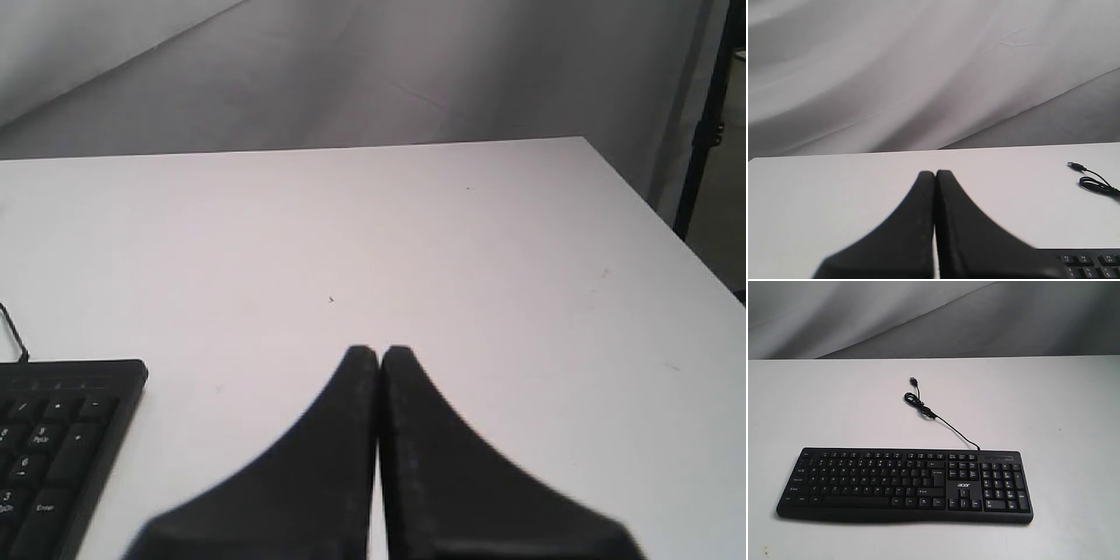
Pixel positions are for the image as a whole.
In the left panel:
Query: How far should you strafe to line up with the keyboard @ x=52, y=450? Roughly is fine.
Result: 17 cm left
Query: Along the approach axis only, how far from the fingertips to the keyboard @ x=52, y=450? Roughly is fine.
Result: 15 cm
